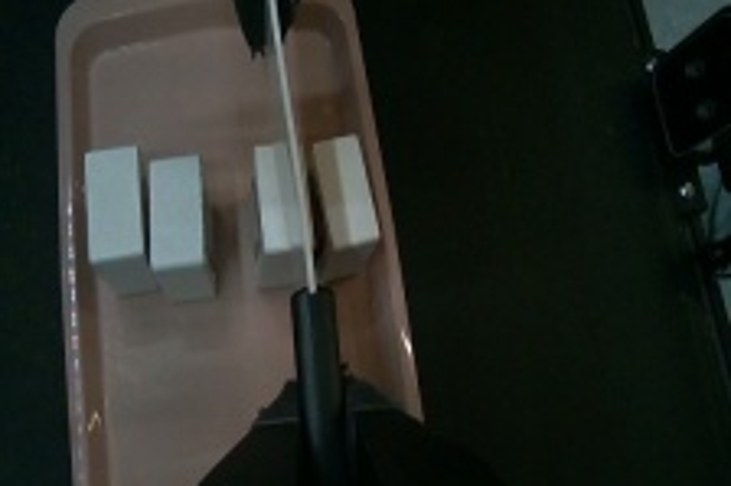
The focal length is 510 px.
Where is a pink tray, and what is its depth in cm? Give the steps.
Pixel: (158, 389)
Endpoints: (62, 301), (254, 290)
Span in the image = √((254 - 62)² + (301 - 290)²) = 192 px
True span ≈ 8.1 cm
Depth = focal length · true span / span in the image = 510 · 8.1 / 192 = 21.5 cm
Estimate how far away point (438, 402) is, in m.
0.23
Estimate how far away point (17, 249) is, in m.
0.22
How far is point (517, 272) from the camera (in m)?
0.24
